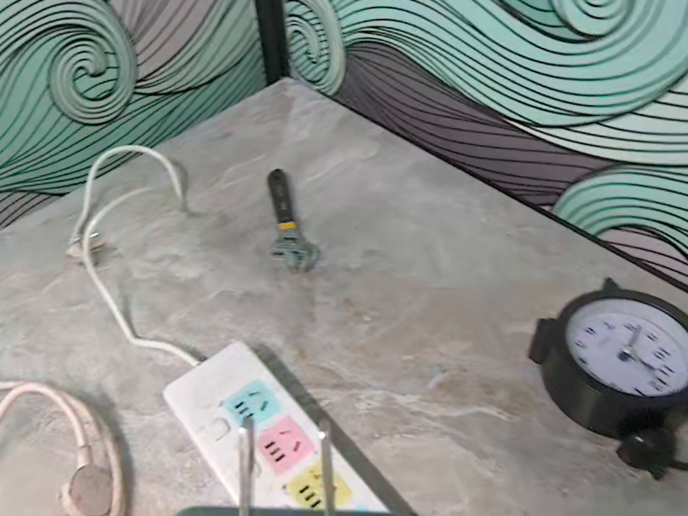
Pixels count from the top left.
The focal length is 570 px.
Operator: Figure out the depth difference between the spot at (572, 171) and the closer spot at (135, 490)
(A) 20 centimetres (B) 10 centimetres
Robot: A
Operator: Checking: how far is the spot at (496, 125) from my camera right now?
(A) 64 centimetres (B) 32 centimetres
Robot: A
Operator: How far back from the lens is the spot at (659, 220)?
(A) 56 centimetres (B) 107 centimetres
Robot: A
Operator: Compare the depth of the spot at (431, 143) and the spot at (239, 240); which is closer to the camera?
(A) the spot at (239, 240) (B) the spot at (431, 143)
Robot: A
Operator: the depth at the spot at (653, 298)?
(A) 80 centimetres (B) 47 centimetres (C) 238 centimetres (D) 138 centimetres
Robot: B
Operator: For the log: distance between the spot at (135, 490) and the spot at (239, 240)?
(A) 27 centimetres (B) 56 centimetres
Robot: A
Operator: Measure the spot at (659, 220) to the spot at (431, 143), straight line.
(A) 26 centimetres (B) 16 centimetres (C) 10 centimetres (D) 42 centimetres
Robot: A
